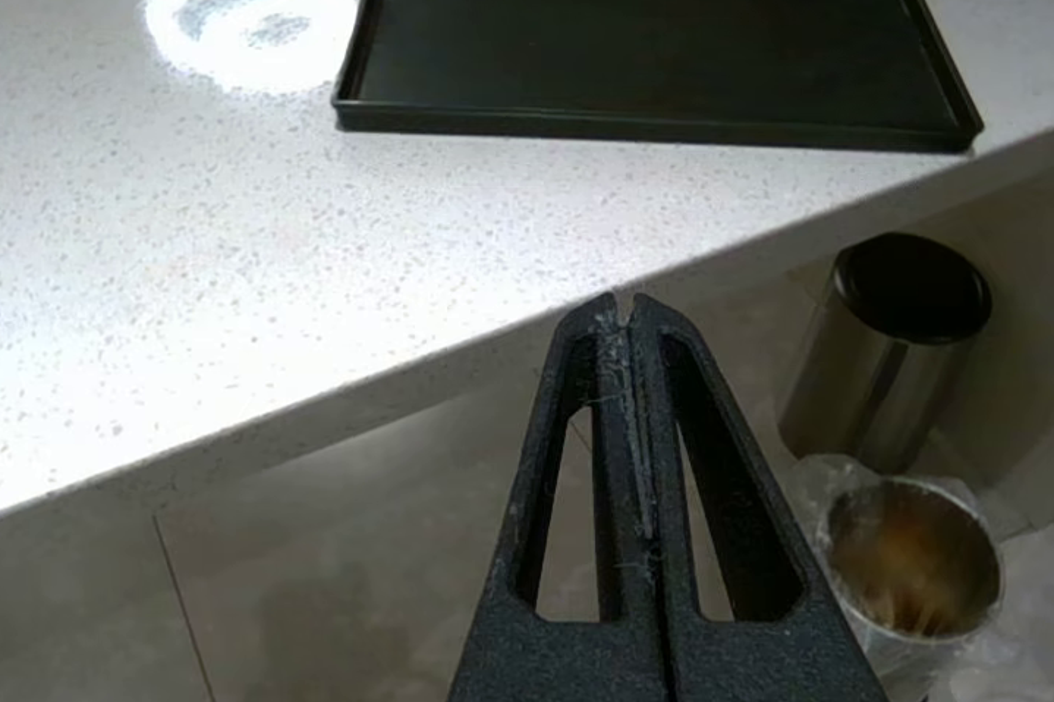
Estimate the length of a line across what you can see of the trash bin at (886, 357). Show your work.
Actual size ≈ 19.7 cm
Edges: (810, 326), (952, 384)
Apparent size = sqrt((952 - 810)^2 + (384 - 326)^2) = 153 px
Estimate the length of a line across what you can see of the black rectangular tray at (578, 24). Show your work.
Actual size ≈ 36.2 cm
Edges: (360, 17), (940, 38)
Apparent size = sqrt((940 - 360)^2 + (38 - 17)^2) = 580 px
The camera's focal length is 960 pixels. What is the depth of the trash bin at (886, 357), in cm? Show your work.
Depth = focal length * actual size / apparent size = 960 * 19.7 / 153 = 123.6 cm
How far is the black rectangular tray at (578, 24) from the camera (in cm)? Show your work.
Depth = focal length * actual size / apparent size = 960 * 36.2 / 580 = 59.9 cm
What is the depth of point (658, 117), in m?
0.517
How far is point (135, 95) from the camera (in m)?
0.543
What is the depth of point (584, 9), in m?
0.613
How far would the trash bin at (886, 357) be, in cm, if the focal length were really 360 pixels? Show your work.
Depth = focal length * actual size / apparent size = 360 * 19.7 / 153 = 46.4 cm
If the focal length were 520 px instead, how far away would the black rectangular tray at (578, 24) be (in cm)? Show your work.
Depth = focal length * actual size / apparent size = 520 * 36.2 / 580 = 32.5 cm
